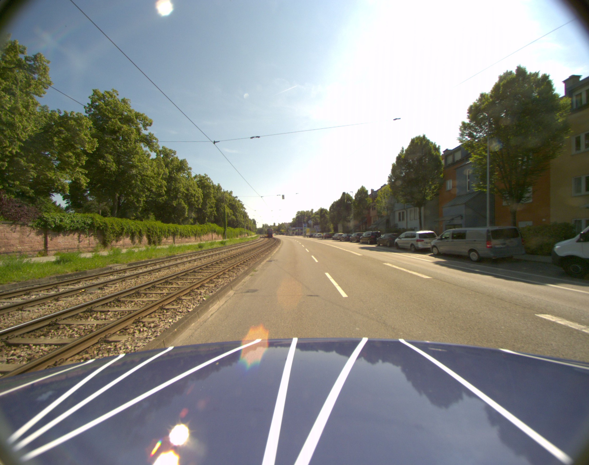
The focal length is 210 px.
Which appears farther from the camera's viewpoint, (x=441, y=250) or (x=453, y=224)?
(x=453, y=224)

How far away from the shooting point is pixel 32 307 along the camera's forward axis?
470cm

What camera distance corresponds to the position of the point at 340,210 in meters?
54.1

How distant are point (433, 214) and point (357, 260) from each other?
22020 millimetres

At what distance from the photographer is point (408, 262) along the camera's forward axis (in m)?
11.2

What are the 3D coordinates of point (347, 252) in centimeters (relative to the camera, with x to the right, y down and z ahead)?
(398, 134, 1592)

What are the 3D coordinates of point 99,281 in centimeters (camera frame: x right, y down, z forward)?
(-734, 174, 774)

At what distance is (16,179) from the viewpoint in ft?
40.0

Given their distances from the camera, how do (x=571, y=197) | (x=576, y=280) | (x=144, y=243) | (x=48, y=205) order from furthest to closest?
(x=48, y=205), (x=144, y=243), (x=571, y=197), (x=576, y=280)

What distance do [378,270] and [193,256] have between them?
1267 centimetres

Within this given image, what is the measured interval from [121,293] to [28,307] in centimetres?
173

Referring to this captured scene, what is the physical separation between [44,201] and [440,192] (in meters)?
72.4

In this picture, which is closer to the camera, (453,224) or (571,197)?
(571,197)

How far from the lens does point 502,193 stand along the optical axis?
14.8m

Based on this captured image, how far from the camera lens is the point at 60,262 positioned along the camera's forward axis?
29.2ft

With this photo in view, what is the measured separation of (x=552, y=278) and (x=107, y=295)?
50.4ft

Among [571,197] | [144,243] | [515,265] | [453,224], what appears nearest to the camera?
[515,265]

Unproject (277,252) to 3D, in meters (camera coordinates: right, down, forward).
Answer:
(-1.55, 1.55, 18.00)

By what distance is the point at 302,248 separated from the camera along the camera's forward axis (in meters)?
21.1

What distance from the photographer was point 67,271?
7.85 meters

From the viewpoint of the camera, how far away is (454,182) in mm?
23538

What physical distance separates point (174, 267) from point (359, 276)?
8.69 meters

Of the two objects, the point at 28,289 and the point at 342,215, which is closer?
the point at 28,289
